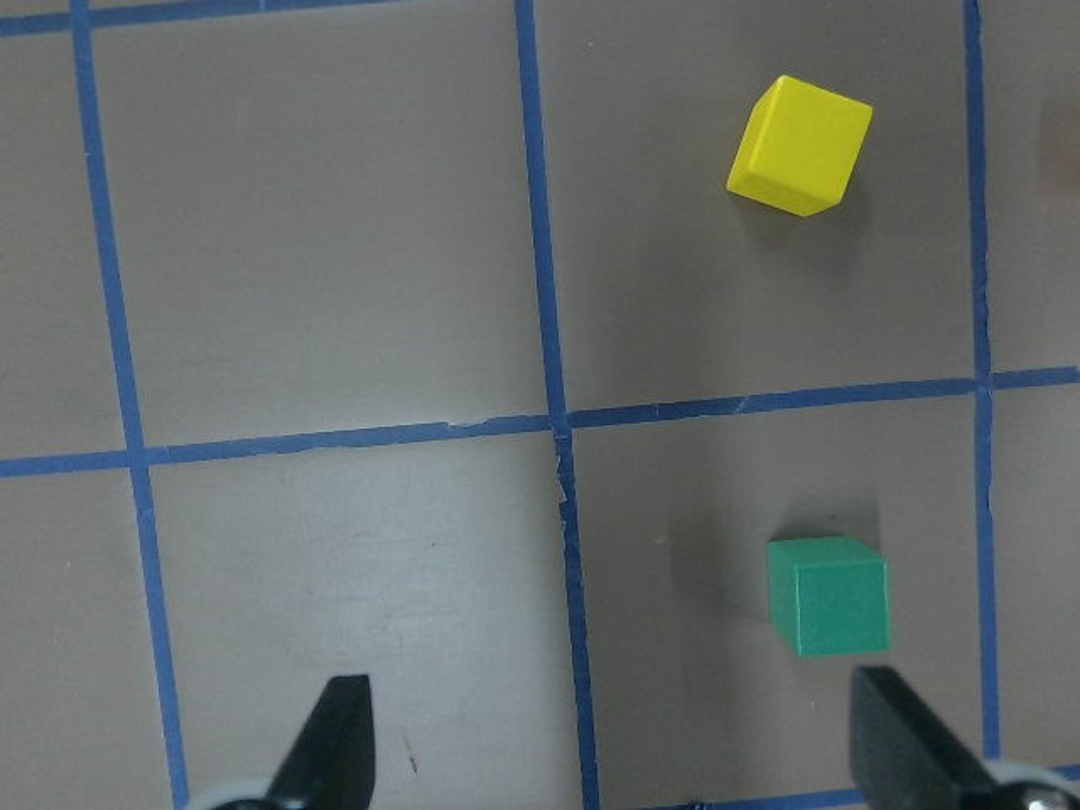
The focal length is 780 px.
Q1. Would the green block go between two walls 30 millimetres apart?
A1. no

